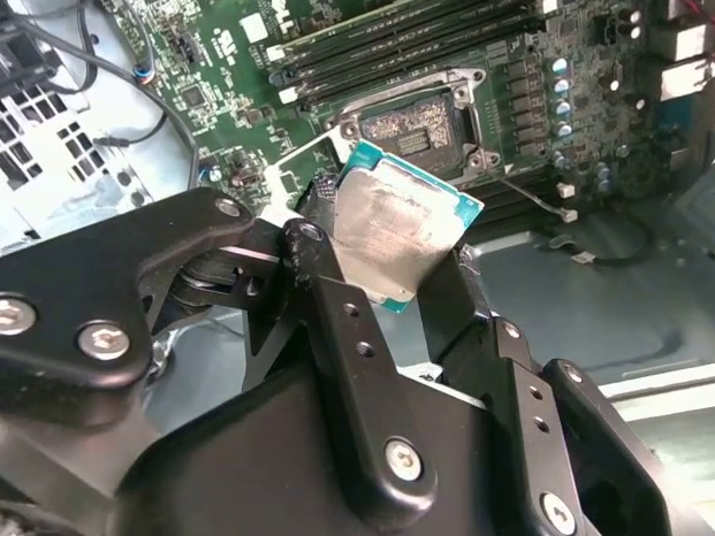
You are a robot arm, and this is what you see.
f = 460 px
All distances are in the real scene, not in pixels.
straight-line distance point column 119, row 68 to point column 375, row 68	14.9 centimetres.
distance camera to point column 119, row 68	26.1 centimetres.
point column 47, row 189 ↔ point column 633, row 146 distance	36.2 centimetres.
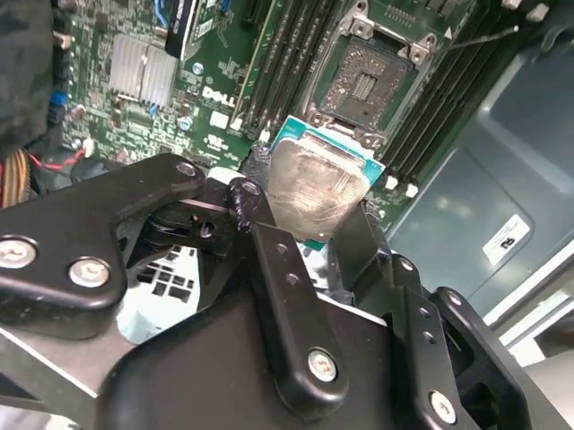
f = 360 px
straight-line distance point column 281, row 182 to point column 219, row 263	4.8 centimetres.
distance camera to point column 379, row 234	13.5 centimetres.
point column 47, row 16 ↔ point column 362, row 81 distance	21.3 centimetres.
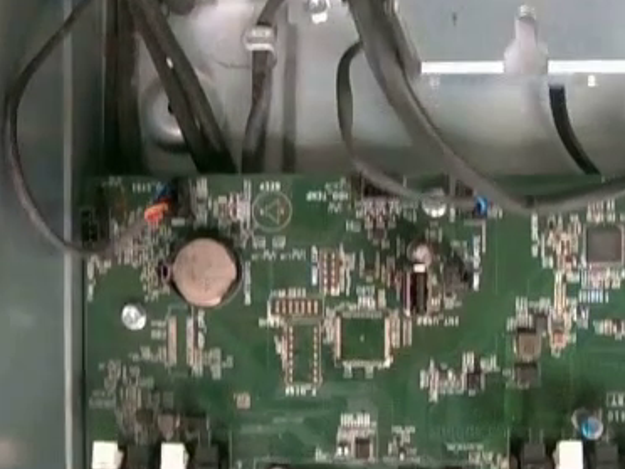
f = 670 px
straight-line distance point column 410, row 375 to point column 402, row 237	4.3 centimetres.
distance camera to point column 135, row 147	22.8 centimetres.
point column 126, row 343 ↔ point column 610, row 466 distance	14.9 centimetres.
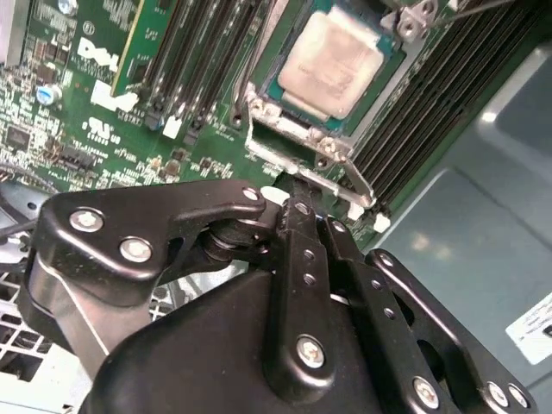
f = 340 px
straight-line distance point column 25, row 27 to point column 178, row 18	7.1 centimetres.
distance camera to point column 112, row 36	16.4 centimetres.
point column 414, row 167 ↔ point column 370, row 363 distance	16.0 centimetres.
